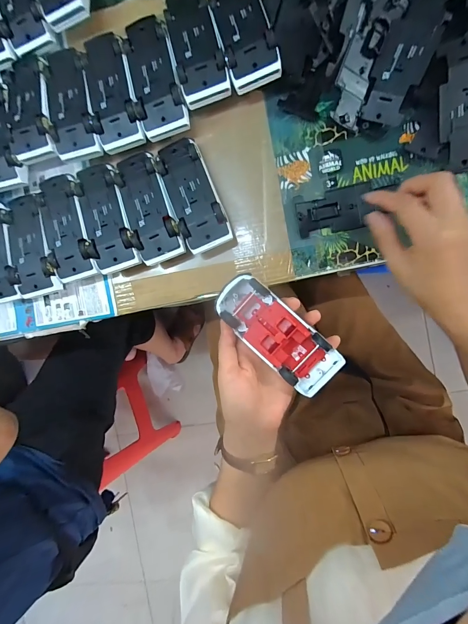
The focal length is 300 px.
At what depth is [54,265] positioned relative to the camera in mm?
360

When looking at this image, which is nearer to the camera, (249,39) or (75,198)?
(249,39)

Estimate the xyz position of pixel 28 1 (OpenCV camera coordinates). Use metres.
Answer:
(-0.230, -0.348, 0.336)

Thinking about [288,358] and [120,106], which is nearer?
[288,358]

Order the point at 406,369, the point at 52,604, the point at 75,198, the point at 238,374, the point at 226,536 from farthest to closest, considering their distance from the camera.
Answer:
1. the point at 52,604
2. the point at 406,369
3. the point at 75,198
4. the point at 226,536
5. the point at 238,374

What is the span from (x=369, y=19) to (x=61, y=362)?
73.4 centimetres

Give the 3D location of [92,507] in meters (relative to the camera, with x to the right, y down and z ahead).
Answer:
(-0.288, 0.398, 0.612)

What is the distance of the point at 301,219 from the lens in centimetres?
34.8

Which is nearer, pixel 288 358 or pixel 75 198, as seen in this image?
pixel 288 358

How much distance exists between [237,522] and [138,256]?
0.318 m

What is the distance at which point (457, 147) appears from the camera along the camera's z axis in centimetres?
31.4

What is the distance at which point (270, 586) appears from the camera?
0.225 meters

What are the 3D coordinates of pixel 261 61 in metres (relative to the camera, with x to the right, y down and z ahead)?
(0.028, -0.255, 0.306)

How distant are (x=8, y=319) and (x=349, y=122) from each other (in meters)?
0.497

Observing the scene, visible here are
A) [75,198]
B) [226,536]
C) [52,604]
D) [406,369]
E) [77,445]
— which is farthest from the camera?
[52,604]

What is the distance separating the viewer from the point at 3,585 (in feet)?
1.562

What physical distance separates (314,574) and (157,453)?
48.20 inches

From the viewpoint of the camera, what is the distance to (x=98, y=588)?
1.388m

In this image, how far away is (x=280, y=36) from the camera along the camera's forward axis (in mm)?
320

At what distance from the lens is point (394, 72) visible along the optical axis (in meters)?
0.305

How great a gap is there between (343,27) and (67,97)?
0.999 ft

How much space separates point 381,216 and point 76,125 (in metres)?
0.344

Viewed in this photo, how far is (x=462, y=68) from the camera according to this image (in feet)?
0.962
